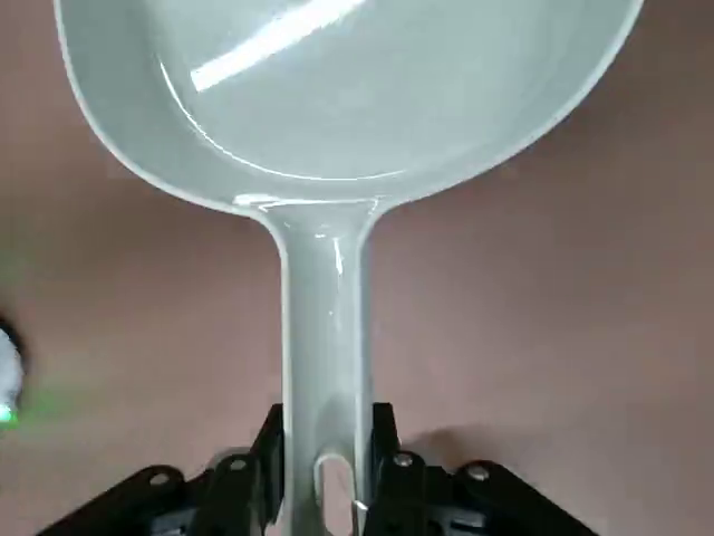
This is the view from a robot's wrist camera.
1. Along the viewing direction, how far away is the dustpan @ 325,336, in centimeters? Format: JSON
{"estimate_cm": 14.8}
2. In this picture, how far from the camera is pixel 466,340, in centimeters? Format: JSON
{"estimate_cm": 45.5}
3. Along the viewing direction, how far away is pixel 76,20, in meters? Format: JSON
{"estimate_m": 0.176}
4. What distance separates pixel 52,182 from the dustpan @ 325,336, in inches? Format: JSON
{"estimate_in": 17.1}
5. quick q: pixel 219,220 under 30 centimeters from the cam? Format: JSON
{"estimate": false}
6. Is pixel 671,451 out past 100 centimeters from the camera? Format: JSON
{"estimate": false}
